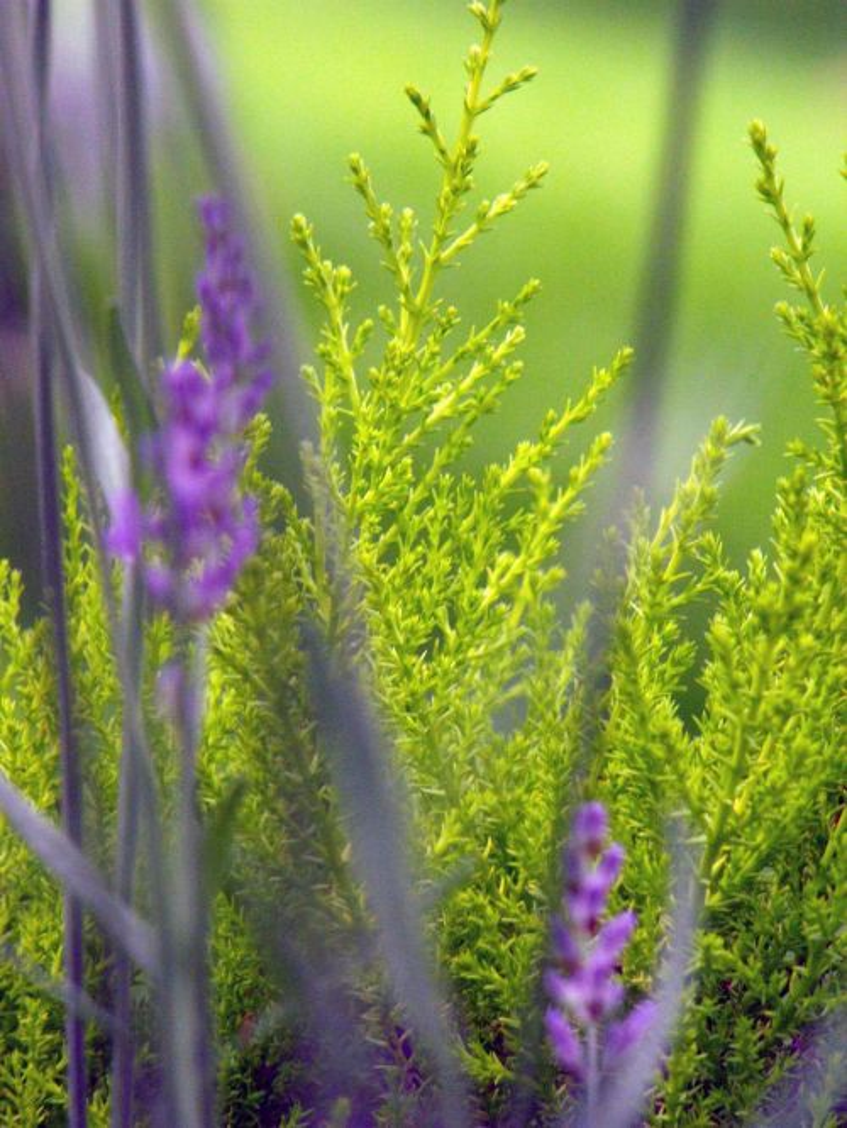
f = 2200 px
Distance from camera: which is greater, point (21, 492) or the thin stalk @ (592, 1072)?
Point (21, 492)
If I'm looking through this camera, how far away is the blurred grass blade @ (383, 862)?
Roughly 24.2 cm
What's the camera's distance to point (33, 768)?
Roughly 36.1 cm
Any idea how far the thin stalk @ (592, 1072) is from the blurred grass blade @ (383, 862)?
Roughly 4.9 cm
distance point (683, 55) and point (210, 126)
Roughly 5.2 cm
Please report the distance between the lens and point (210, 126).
Roughly 23.7 cm
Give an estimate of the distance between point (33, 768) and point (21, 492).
Roughly 4.6 cm
